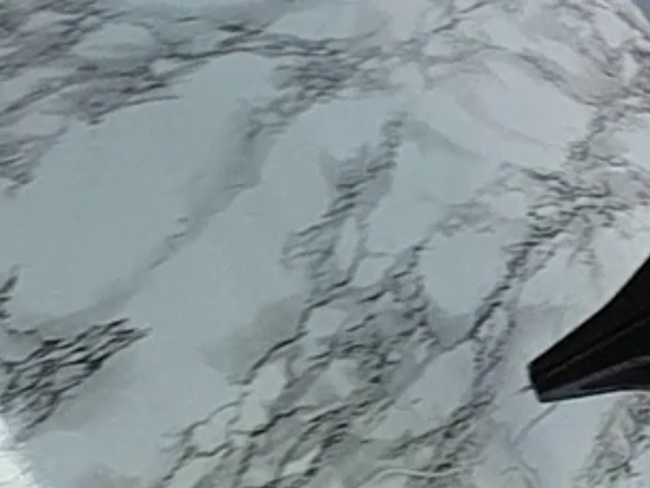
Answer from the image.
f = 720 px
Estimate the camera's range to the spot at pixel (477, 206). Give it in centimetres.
39.8
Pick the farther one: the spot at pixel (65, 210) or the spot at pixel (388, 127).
spot at pixel (388, 127)
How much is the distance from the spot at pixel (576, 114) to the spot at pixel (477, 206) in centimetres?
14.3
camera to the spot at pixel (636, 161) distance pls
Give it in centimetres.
49.5
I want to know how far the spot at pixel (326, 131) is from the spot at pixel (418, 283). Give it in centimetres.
9.2
